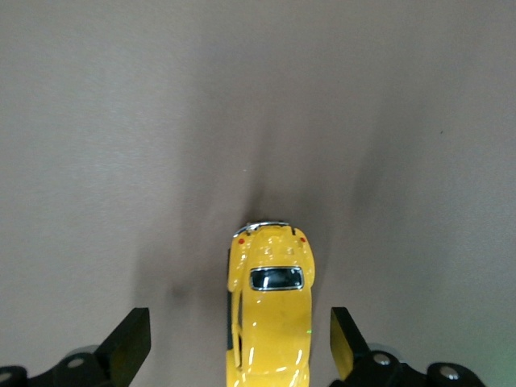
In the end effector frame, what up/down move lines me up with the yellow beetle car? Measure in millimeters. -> Up by 31 millimetres
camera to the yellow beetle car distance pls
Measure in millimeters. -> ~144 millimetres
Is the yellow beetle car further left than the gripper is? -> No
